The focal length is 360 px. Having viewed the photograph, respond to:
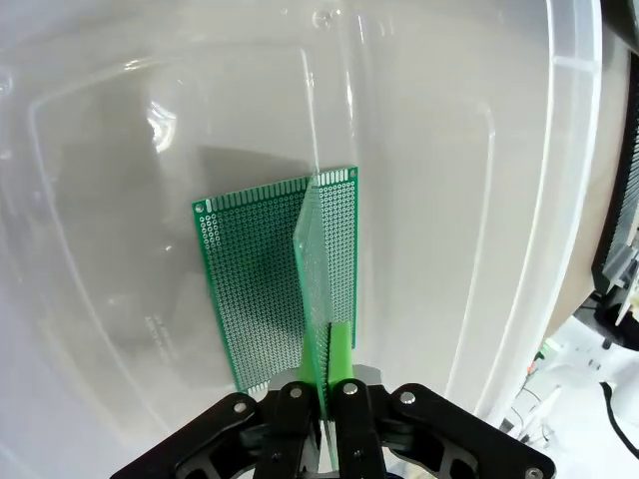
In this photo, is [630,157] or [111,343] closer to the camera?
[111,343]

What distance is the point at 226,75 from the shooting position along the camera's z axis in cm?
12.1

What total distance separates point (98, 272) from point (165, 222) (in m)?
0.04

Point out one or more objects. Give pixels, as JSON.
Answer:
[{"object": "PCB", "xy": [318, 289]}]

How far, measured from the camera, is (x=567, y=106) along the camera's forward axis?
8.8 cm

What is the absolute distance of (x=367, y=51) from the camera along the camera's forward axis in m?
0.14

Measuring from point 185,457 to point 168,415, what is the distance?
114mm

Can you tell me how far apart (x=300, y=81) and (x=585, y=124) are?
4.31 inches

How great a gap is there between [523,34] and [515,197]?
59 millimetres

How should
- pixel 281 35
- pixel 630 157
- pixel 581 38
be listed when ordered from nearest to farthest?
1. pixel 581 38
2. pixel 281 35
3. pixel 630 157

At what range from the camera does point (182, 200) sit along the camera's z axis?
13.4 cm

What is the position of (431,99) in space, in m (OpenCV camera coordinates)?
(0.043, -0.064, 0.132)

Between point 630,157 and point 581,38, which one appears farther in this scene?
point 630,157

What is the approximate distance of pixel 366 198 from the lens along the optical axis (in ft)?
0.59

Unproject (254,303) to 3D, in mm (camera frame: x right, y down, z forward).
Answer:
(-35, 23, 171)

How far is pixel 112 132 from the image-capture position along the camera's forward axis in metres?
0.11

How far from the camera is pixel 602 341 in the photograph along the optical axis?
2.396 ft

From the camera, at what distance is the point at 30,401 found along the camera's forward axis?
12.5 centimetres
